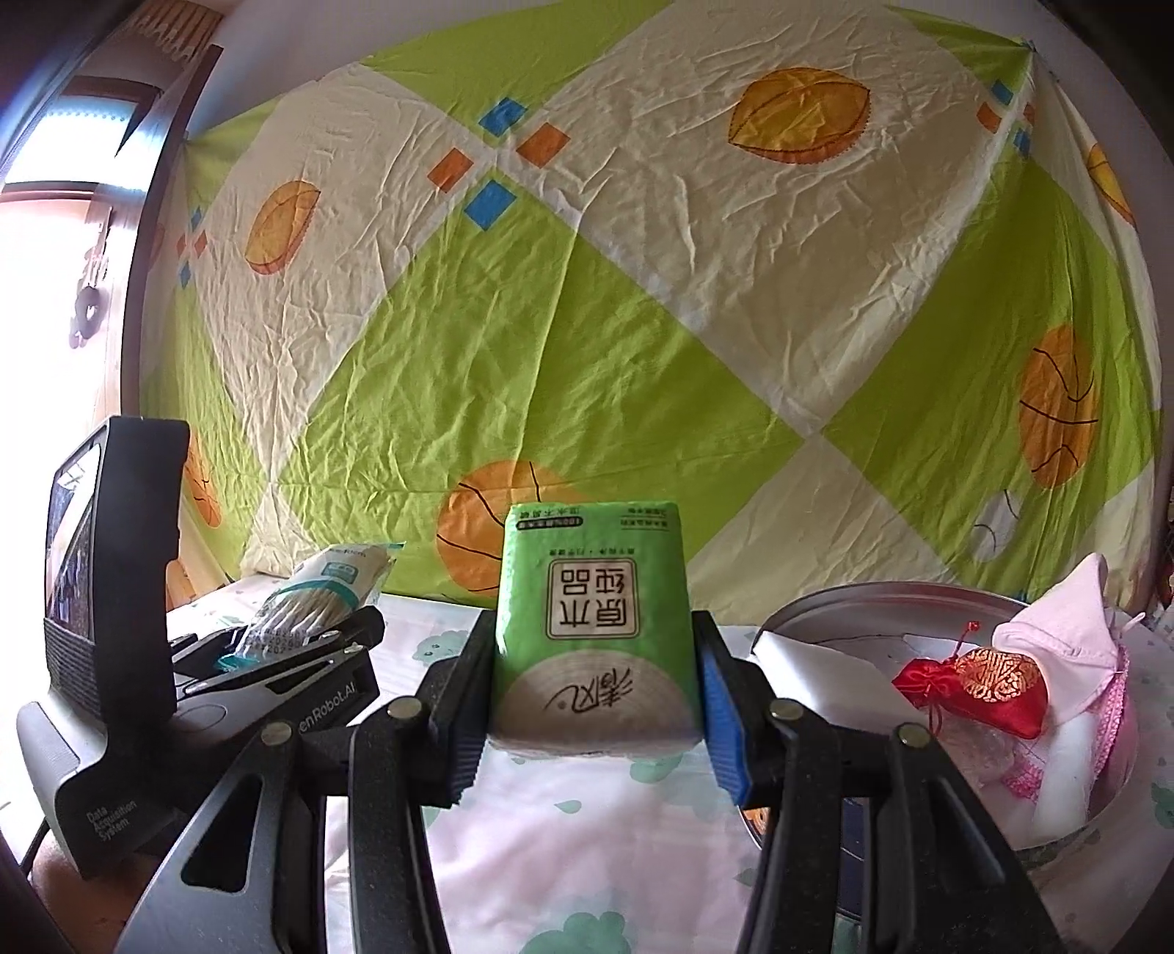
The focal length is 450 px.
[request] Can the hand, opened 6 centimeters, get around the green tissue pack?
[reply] Yes
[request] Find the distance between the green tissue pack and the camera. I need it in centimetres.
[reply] 9.7 centimeters
